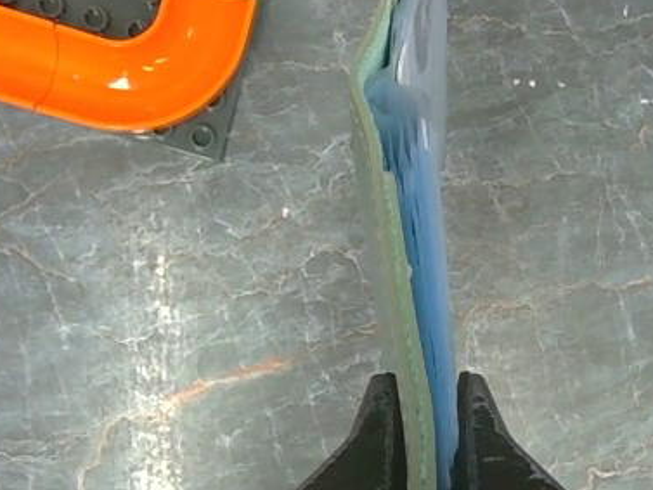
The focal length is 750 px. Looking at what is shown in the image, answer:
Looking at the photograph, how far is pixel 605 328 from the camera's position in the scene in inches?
13.12

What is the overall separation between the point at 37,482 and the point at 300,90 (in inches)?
7.61

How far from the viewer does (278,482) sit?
1.070ft

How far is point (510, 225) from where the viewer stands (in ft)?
1.079

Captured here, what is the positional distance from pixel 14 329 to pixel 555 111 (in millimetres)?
244

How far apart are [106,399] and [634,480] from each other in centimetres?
24.3

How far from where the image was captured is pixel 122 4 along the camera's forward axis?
0.299 meters

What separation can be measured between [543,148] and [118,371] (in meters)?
0.205

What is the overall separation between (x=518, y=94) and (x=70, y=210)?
193 millimetres

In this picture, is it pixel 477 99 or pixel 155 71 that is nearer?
pixel 155 71

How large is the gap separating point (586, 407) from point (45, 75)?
0.262 meters

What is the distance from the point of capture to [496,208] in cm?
32.8

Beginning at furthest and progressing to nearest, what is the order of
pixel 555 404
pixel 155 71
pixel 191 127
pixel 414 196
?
pixel 555 404 > pixel 191 127 > pixel 155 71 > pixel 414 196

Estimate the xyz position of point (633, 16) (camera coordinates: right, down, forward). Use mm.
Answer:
(139, -104, 329)

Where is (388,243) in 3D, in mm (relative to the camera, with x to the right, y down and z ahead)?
(9, 0, 105)

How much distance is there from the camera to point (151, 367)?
1.055 ft

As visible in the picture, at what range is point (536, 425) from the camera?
0.332 m

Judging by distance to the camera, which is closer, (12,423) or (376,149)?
(376,149)

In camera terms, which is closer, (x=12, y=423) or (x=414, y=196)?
(x=414, y=196)

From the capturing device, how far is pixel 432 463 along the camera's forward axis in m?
0.096

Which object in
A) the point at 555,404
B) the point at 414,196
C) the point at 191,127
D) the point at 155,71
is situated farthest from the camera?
the point at 555,404

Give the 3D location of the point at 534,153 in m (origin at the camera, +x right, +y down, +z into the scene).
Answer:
(0.093, -0.041, 0.329)

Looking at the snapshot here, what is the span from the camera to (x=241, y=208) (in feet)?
1.055
